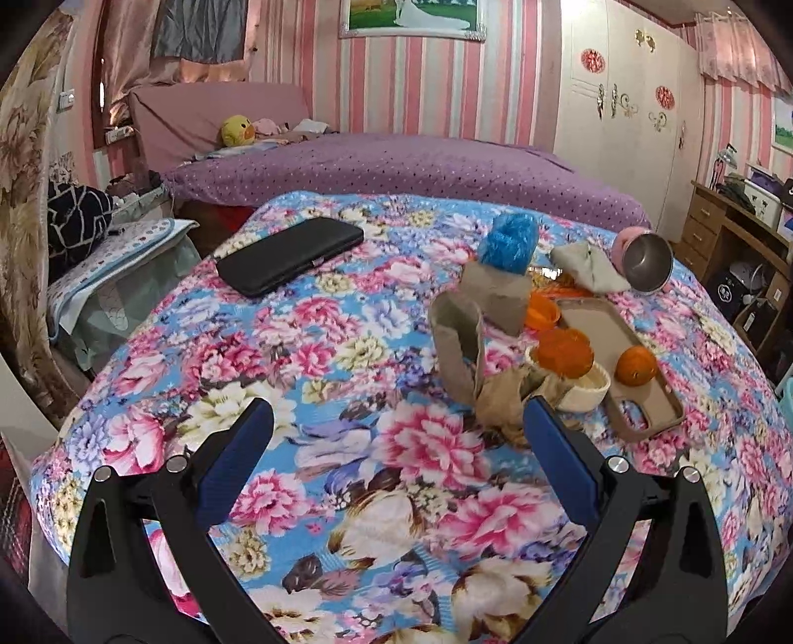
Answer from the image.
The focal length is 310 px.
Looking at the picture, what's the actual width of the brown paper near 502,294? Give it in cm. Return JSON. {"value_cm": 5.2}
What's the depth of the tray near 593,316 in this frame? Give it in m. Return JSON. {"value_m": 0.239}
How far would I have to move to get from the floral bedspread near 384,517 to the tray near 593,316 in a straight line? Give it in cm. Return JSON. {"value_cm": 24.1}
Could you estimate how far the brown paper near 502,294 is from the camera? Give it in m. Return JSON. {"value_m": 0.215}
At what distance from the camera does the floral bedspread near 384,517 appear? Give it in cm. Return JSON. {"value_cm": 11.1}
